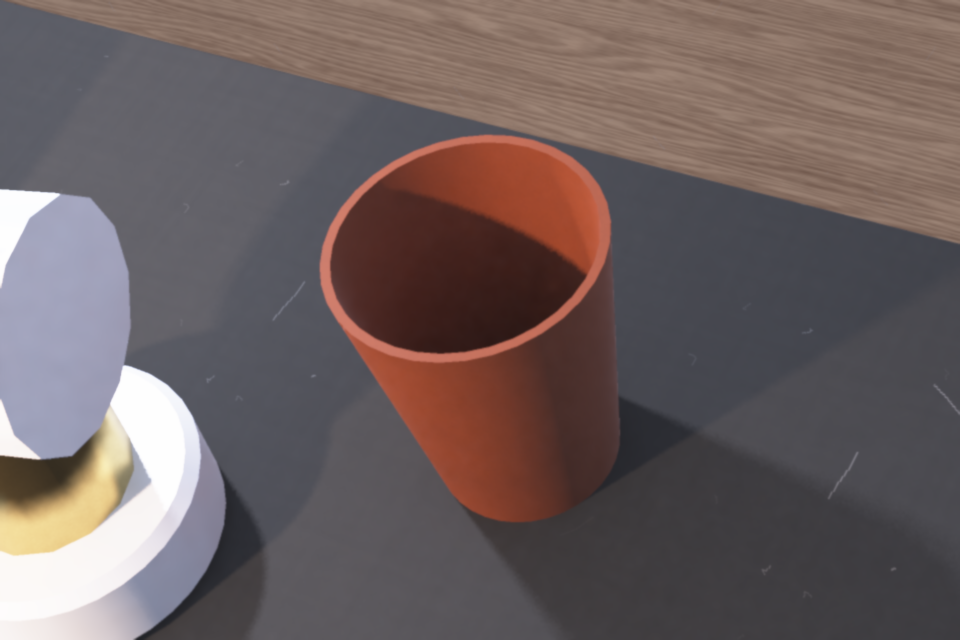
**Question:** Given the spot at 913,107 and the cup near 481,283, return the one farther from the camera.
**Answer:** spot at 913,107

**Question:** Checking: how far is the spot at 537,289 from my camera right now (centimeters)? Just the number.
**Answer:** 64.9

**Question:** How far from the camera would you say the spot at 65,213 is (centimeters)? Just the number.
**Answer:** 56.8

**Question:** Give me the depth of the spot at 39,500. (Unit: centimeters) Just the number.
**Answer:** 61.3

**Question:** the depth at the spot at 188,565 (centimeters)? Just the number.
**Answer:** 64.4

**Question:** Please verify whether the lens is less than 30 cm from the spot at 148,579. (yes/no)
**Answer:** no

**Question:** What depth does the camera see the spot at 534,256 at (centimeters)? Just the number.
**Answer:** 63.9

